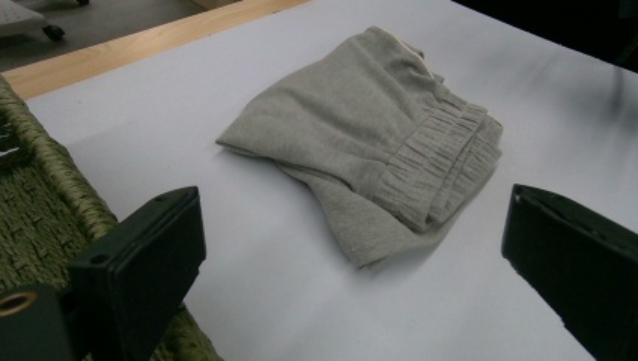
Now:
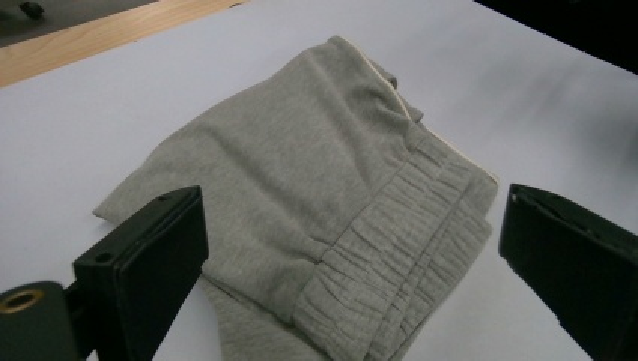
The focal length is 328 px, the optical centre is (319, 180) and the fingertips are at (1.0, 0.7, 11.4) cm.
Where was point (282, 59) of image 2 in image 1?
[331, 45]
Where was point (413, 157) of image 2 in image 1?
[441, 105]
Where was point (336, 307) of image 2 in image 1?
[405, 186]
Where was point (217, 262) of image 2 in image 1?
[321, 160]
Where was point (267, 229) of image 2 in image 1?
[345, 147]
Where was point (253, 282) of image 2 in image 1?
[348, 170]
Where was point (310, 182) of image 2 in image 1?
[372, 117]
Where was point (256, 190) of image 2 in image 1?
[330, 128]
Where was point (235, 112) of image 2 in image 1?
[304, 79]
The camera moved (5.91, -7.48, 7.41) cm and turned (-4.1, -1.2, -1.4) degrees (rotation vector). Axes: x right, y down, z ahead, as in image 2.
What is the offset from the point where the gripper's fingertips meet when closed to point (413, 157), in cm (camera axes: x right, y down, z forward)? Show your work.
Match in image 1: (441, 105)
Lens distortion: small
Corrected for the turn = (441, 105) rotated by (4.1, 1.2, 1.4) degrees = (453, 82)
Shift in y = 82 − 157 = -75 px
Pixels from centre = 82 − 180 = -98 px
Depth = (focal length × move down − pixels from centre × move ahead) / shift = (328 × (-7.48) − (-98) × 7.41) / (-75) = (-2453.44 − (-726.18)) / (-75) = -1727.26 / (-75) = 23.0 cm
Right of the camera = (x − centre x) × depth / focal length = (413 − 319) × 23.0 / 328 = 6.6 cm
Down from the camera = (y − centre y) × depth / focal length = (157 − 180) × 23.0 / 328 = -1.6 cm
Offset = (right, down, depth) − fingertips = (6.6, -1.6, 23.0) − (1.0, 0.7, 11.4) = (5.6, -2.3, 11.6) cm
Between the fingers? no
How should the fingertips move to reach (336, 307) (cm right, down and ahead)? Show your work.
Match in image 1: (405, 186)
Lens distortion: small
Corrected for the turn = (405, 186) rotated by (4.1, 1.2, 1.4) degrees = (413, 165)
Shift in y = 165 − 307 = -142 px
Pixels from centre = 165 − 180 = -15 px
Depth = (focal length × move down − pixels from centre × move ahead) / shift = (328 × (-7.48) − (-15) × 7.41) / (-142) = (-2453.44 − (-111.15)) / (-142) = -2342.29 / (-142) = 16.5 cm
Right of the camera = (x − centre x) × depth / focal length = (336 − 319) × 16.5 / 328 = 0.9 cm
Down from the camera = (y − centre y) × depth / focal length = (307 − 180) × 16.5 / 328 = 6.4 cm
Offset = (right, down, depth) − fingertips = (0.9, 6.4, 16.5) − (1.0, 0.7, 11.4) = (-0.1, 5.7, 5.1) cm
Between the fingers? no
